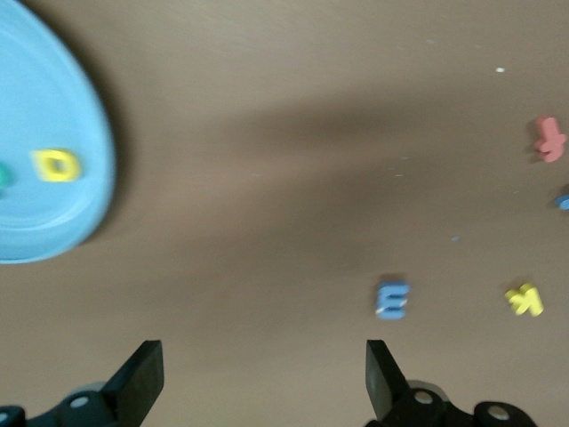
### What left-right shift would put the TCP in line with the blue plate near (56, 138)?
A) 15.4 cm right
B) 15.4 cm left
B) 15.4 cm left

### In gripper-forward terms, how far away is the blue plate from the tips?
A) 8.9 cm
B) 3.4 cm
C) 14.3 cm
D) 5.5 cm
A) 8.9 cm

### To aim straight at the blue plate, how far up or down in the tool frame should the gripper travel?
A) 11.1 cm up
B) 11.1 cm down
A) 11.1 cm up

